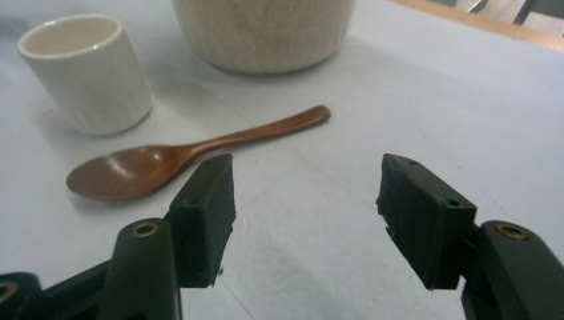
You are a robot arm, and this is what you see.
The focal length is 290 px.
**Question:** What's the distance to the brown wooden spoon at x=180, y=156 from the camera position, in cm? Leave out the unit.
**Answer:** 20.2

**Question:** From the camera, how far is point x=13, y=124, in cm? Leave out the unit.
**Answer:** 23.4

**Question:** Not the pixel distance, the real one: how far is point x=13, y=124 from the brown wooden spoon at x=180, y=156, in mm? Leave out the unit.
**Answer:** 153

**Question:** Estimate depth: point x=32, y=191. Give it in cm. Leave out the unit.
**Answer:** 19.0

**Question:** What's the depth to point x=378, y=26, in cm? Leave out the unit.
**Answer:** 34.4

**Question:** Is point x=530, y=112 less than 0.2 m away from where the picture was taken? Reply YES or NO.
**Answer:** NO.

